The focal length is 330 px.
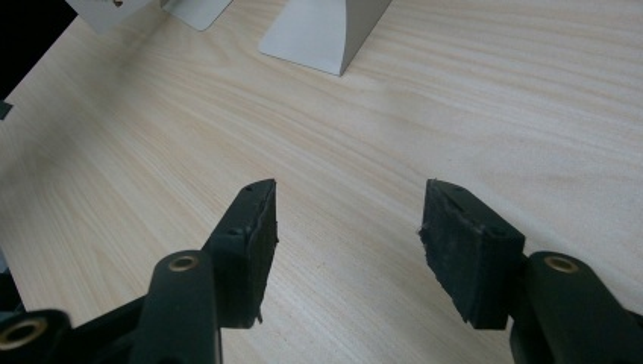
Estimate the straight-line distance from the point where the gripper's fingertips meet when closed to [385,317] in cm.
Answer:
7.0

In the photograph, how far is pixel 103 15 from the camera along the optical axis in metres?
0.295

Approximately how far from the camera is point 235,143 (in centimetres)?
22.5

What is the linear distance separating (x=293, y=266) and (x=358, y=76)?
122 millimetres

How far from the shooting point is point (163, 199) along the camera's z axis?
0.761 feet

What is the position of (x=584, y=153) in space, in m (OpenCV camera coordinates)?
(0.118, -0.013, 0.145)

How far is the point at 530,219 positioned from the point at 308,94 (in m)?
0.144

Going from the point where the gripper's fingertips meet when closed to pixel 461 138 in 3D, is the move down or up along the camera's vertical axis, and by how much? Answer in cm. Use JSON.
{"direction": "up", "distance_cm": 3.1}

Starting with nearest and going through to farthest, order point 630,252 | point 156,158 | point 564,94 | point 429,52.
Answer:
point 630,252
point 564,94
point 429,52
point 156,158

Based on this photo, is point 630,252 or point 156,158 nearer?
point 630,252

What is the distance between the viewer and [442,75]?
0.186 m

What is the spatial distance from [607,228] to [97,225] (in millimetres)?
308

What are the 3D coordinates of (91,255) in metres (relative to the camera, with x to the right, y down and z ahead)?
(-0.167, 0.053, 0.238)

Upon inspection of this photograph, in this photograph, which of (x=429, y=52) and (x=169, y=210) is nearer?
(x=429, y=52)

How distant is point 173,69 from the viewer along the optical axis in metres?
0.286

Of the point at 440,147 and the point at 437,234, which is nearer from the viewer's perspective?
the point at 437,234

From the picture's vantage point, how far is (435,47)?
0.193 meters

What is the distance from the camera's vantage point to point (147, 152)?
0.843ft

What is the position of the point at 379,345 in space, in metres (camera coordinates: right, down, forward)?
(0.027, 0.073, 0.148)

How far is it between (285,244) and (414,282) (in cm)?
7.1

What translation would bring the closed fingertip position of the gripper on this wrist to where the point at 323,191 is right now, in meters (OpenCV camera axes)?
(-0.007, -0.003, 0.074)

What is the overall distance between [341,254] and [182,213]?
11.6cm

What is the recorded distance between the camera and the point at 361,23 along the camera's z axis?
205 mm

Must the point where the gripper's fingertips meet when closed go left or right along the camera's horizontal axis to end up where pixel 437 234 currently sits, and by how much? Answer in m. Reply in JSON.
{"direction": "right", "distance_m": 0.024}

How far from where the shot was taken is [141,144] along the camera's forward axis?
26.3 cm

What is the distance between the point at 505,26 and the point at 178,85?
241 millimetres

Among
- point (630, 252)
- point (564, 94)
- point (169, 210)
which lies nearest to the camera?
point (630, 252)
